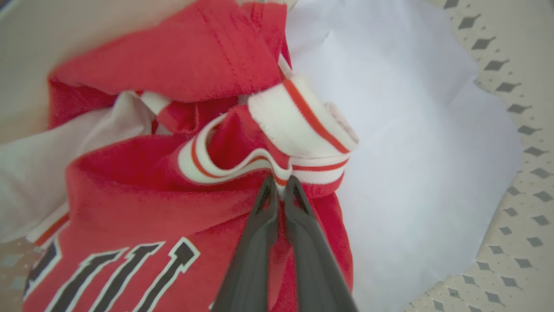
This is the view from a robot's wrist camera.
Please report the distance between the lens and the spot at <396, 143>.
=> 0.152 m.
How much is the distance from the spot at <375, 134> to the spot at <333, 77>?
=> 0.051 m.
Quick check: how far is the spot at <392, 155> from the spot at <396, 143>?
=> 0.009 m.
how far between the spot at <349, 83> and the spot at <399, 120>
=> 0.044 m.
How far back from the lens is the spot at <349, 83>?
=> 0.151 m.
